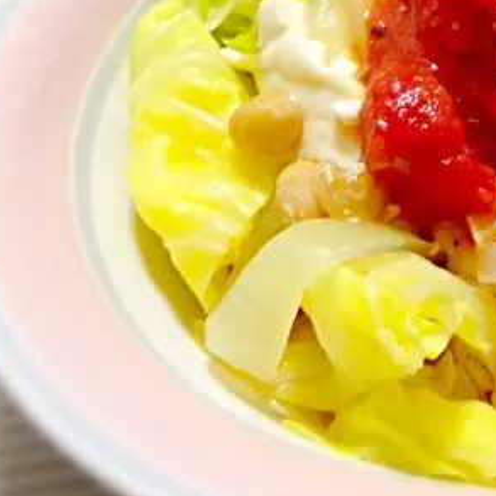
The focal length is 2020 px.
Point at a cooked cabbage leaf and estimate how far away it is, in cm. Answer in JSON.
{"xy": [188, 146], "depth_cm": 32.1}
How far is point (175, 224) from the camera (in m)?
0.31
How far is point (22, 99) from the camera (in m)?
0.32
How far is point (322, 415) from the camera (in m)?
0.30
